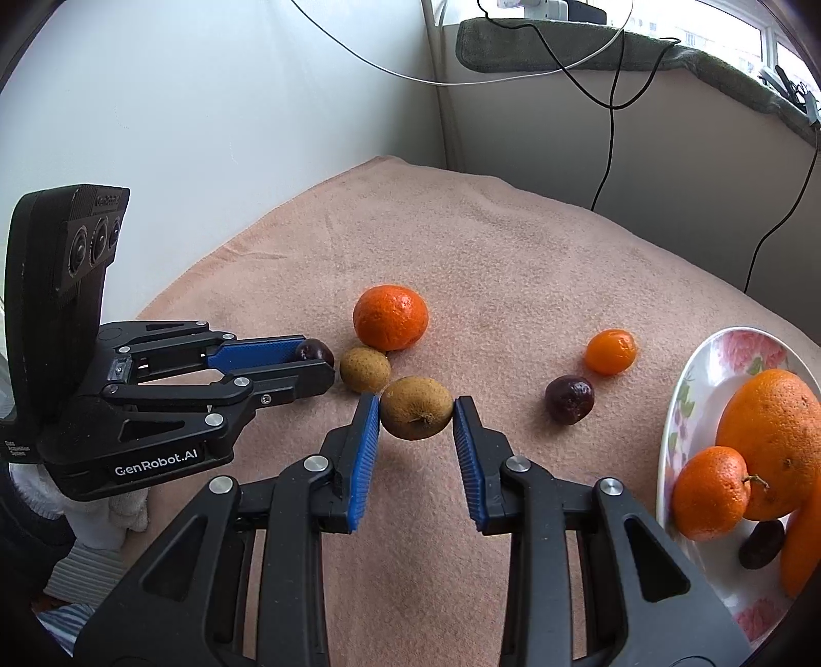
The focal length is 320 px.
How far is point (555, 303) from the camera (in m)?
0.178
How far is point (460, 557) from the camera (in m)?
0.101
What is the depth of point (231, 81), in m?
0.197
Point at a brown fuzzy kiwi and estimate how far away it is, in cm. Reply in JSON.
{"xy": [417, 406], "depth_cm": 11.5}
